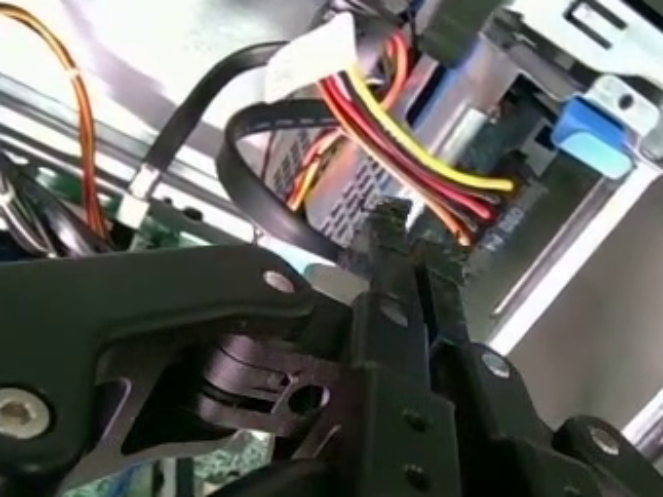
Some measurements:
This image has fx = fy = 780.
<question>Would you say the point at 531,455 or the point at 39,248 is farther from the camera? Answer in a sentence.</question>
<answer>Seen from the camera, of the point at 531,455 and the point at 39,248 the further one is the point at 39,248.</answer>
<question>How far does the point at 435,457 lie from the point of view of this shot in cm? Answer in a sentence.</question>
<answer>The estimated depth of the point at 435,457 from the camera is 8.5 cm.</answer>
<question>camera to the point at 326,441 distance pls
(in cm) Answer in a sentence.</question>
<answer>Measured from the camera, the point at 326,441 is 9.5 cm away.</answer>
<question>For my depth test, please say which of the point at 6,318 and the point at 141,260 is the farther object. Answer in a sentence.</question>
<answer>Between the point at 6,318 and the point at 141,260, the more distant from the lens is the point at 141,260.</answer>
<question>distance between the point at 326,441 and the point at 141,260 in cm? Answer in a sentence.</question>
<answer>The estimated distance from the point at 141,260 to the point at 326,441 is 3.3 cm.</answer>
